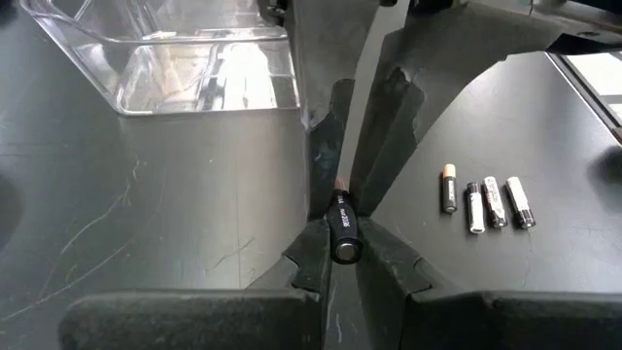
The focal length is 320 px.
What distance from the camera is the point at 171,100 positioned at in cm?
32.4

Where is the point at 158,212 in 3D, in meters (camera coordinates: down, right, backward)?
(0.029, -0.130, -0.263)

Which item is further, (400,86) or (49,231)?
(49,231)

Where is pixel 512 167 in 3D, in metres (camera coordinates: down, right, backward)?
(-0.010, 0.191, -0.301)

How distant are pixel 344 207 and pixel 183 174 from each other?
0.223 m

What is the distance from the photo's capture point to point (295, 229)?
256mm

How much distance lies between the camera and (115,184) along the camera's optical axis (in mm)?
280

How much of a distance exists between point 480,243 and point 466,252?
0.053 feet

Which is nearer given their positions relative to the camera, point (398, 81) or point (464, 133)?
point (398, 81)

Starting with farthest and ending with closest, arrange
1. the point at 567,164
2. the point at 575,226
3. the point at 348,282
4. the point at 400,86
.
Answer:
the point at 567,164 > the point at 575,226 > the point at 348,282 > the point at 400,86

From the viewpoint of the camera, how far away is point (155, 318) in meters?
0.034

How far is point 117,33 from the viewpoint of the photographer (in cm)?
35.3

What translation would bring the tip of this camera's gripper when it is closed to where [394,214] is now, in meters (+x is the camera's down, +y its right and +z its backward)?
(0.011, 0.058, -0.157)

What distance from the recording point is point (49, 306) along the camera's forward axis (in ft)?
0.712

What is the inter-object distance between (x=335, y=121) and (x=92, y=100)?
0.362 meters

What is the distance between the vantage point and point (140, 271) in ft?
0.763

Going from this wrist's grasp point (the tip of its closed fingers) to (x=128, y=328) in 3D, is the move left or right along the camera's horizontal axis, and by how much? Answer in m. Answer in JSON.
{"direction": "left", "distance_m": 0.031}

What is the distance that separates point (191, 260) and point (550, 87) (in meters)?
0.438

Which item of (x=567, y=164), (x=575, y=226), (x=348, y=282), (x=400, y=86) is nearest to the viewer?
(x=400, y=86)

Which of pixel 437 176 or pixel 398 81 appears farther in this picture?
pixel 437 176

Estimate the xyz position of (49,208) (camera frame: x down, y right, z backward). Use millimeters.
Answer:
(25, -225, -264)

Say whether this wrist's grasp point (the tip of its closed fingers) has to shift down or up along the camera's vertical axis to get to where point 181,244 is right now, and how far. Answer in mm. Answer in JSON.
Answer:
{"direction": "down", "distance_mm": 33}

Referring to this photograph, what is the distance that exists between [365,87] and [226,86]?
0.154m

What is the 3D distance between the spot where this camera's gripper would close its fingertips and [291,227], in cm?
15.2

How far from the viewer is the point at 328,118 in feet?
0.309

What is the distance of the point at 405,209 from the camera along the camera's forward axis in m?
0.270

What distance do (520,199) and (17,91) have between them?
53.0cm
